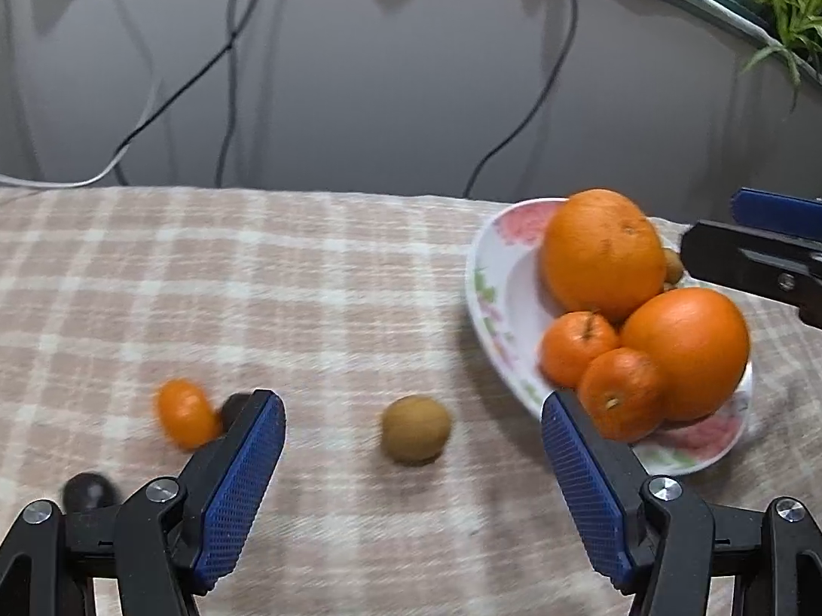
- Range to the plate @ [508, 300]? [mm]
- ~228 millimetres
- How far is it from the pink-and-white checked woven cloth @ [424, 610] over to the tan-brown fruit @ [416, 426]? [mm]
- ~72 millimetres
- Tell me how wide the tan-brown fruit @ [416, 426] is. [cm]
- ~2.7 centimetres
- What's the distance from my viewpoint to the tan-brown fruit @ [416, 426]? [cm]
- ~16.9 centimetres
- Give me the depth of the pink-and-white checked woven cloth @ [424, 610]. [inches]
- ~5.4 inches
